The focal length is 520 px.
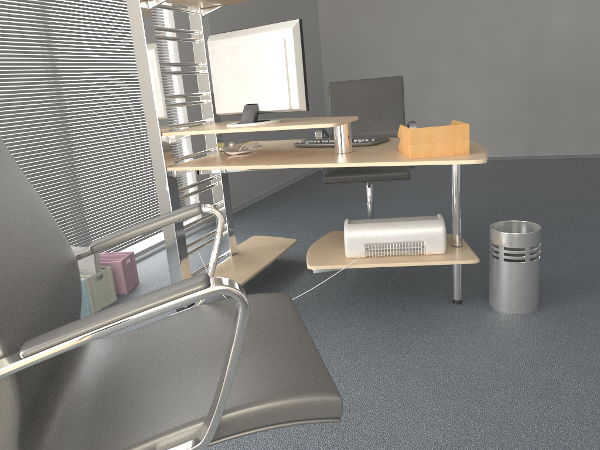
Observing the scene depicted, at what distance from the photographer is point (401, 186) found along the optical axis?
513 centimetres

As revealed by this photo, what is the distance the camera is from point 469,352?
1.99 metres

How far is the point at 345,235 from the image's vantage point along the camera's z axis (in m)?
2.27

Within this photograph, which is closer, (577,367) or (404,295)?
(577,367)

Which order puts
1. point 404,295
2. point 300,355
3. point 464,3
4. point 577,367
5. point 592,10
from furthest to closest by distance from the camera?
point 464,3 > point 592,10 > point 404,295 > point 577,367 > point 300,355

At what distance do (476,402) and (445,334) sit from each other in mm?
475

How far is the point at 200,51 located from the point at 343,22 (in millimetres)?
4164

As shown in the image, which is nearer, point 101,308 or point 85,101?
point 101,308

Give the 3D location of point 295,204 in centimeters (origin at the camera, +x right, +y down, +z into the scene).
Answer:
(-4, -18, 473)

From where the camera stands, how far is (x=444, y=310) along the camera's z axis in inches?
93.2

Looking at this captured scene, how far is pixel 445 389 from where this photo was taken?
1.77 metres

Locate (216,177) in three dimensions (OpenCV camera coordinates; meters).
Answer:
(-0.46, -0.26, 2.85)

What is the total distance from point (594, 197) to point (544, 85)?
85.9 inches

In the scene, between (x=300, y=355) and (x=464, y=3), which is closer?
(x=300, y=355)

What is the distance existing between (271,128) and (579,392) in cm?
146

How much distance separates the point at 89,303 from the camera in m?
2.66

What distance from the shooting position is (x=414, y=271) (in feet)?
9.41

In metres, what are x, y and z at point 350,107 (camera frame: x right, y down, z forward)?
(0.32, -0.76, 3.36)

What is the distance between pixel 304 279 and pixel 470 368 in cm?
118

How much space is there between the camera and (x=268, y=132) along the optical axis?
5.26 m

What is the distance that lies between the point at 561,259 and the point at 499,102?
11.8ft

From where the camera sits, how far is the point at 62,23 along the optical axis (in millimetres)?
2976

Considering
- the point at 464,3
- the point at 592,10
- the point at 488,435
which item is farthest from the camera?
the point at 464,3
